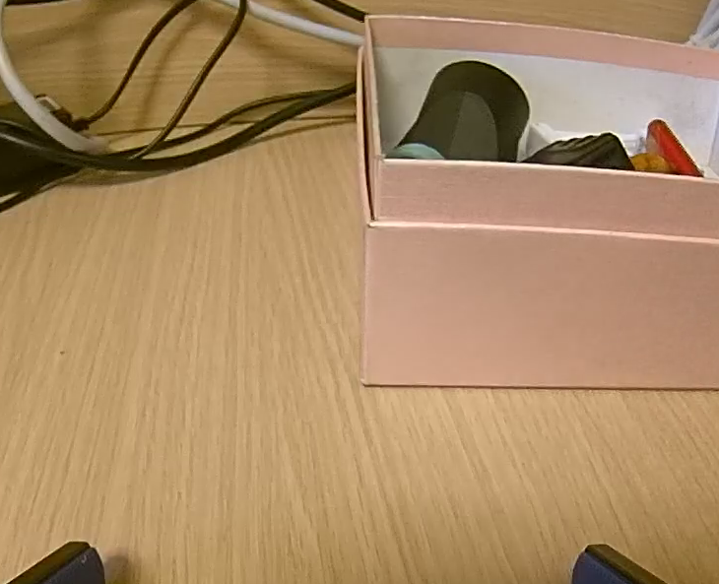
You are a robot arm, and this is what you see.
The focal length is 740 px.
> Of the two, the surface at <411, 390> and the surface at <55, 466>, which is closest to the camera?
the surface at <55, 466>
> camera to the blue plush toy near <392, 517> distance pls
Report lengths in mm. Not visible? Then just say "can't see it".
can't see it
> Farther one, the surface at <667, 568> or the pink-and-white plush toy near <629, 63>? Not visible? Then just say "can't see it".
can't see it
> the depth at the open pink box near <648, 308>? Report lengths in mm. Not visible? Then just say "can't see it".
approx. 192 mm
